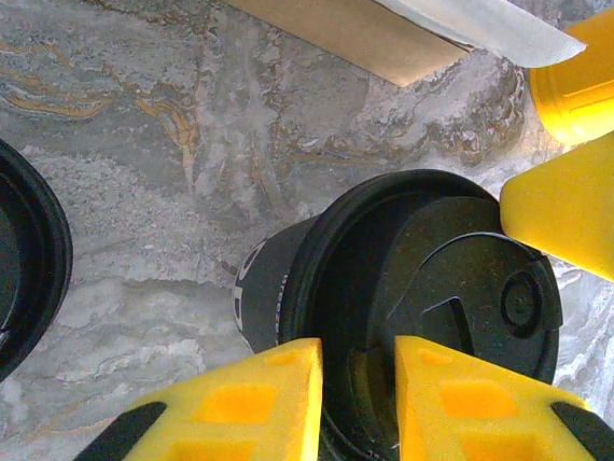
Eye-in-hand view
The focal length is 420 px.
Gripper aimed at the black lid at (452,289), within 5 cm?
yes
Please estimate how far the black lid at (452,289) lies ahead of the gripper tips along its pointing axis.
1.7 cm along the approach axis.
